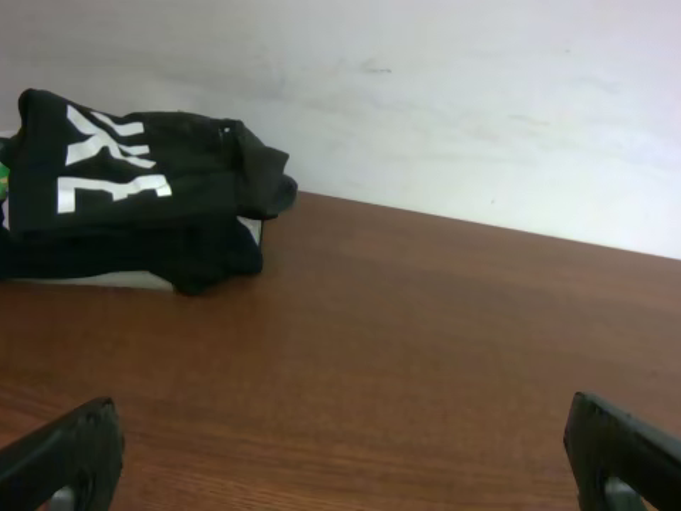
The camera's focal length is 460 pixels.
How far away does point column 82, row 385 sit from the point where this was shot (centimetres)? Leave out the unit.
Answer:
29.9
please estimate depth for the white wall at column 488, row 114
(in centimetres) Leave out the unit.
Answer:
55.7
Find the depth of point column 603, row 250. (in centimetres) Leave out the unit.
Answer:
60.6
how far past point column 65, row 452 is point column 213, row 449, depth-wise
(in centimetres) Leave out the unit.
Answer:
19.6
Find the depth of point column 481, row 222. (in centimetres) Leave out the unit.
Answer:
62.7
What is the distance between the camera and point column 165, row 199 (centimetres)? Leave out the unit.
Answer:
37.2
Between point column 82, row 385 and the white wall at column 488, row 114, what's the distance (centimetres)? Leave out the unit.
Answer:
50.3
Tell me if point column 363, row 263 is beyond 30 cm from the camera.
Answer:
Yes
